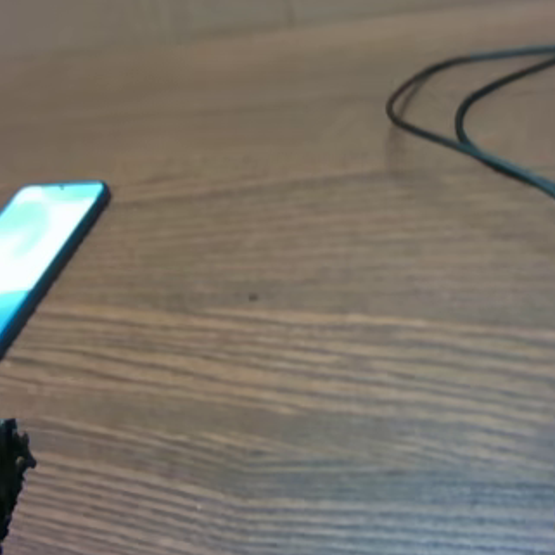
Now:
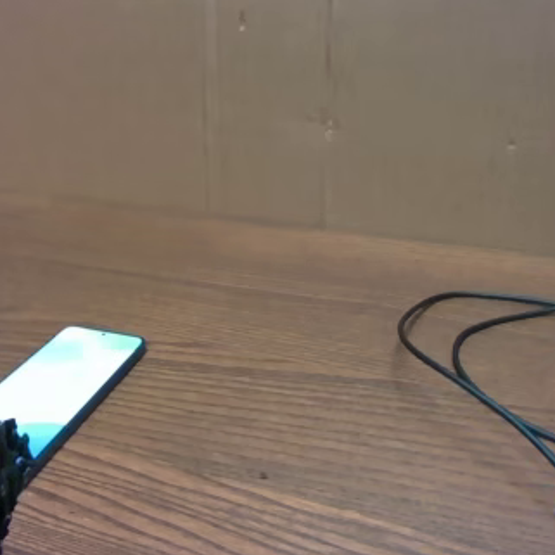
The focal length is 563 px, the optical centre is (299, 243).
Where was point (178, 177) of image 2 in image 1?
[118, 2]
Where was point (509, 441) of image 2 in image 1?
[529, 206]
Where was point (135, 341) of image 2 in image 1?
[96, 188]
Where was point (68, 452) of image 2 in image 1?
[41, 315]
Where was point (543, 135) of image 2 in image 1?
out of view
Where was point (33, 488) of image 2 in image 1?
[11, 358]
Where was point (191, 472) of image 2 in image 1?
[174, 310]
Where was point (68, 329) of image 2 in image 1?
[23, 191]
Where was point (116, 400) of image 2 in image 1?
[86, 253]
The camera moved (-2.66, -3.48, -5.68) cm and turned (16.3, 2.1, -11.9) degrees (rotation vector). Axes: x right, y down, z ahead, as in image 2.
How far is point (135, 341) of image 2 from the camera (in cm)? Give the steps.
Same point in image 1: (96, 188)
Lens distortion: small
Without the rotation = (96, 188) rotated by (-16.3, -2.1, 11.9) degrees = (71, 305)
Shift in x = 71 - 135 = -64 px
Pixels from centre = 71 - 299 = -228 px
Depth = (focal length × move right - pixels from centre × move ahead) / shift = (563 × (-2.66) - (-228) × (-5.68)) / (-64) = (-1497.58 - 1295.04) / (-64) = -2792.62 / (-64) = 43.6 cm
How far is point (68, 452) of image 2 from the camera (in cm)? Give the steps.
Same point in image 1: (41, 315)
Lens distortion: small
Without the rotation = (41, 315) rotated by (-16.3, -2.1, 11.9) degrees = (-31, 426)
Shift in x = -31 - 68 = -99 px
Pixels from centre = -31 - 299 = -330 px
Depth = (focal length × move right - pixels from centre × move ahead) / shift = (563 × (-2.66) - (-330) × (-5.68)) / (-99) = (-1497.58 - 1874.4) / (-99) = -3371.98 / (-99) = 34.1 cm
